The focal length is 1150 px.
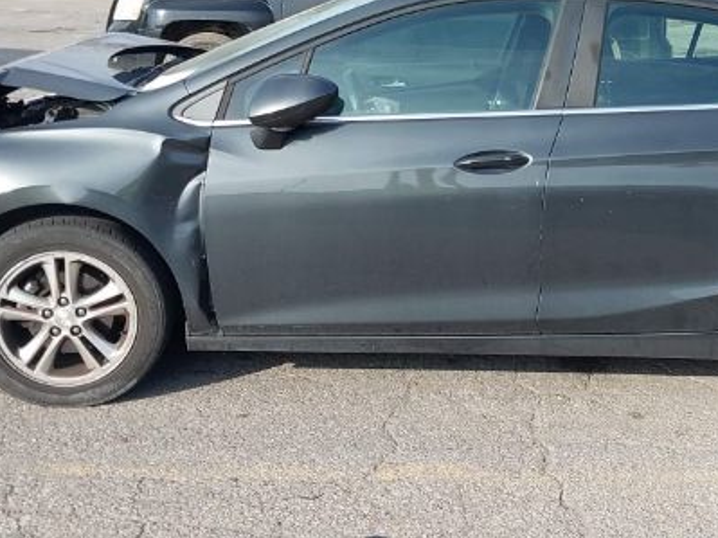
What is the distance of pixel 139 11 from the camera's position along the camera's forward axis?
31.5ft

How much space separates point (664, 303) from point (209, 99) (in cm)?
181

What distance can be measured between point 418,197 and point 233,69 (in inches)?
33.3

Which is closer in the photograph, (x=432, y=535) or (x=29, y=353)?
(x=432, y=535)

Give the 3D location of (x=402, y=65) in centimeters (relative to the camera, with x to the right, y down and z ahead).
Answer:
(16, -75, 418)

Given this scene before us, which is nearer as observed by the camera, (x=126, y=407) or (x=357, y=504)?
(x=357, y=504)

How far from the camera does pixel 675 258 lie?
406 centimetres

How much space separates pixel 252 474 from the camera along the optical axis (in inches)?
153

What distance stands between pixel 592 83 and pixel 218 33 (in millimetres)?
6010

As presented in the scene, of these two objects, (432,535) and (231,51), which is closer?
(432,535)

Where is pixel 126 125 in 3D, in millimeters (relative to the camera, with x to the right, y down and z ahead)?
(-826, -520, 4212)

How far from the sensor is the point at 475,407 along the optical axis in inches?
170

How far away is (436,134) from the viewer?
4.05 meters

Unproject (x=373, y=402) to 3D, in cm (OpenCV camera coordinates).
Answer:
(6, 49, 438)

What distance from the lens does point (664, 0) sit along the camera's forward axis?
410cm

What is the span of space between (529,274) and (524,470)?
685 mm

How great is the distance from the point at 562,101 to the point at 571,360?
4.00 ft

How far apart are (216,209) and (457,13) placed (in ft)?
3.72

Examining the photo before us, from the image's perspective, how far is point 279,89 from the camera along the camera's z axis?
4038 mm

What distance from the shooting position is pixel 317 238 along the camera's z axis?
13.4ft

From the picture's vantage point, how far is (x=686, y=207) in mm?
4002
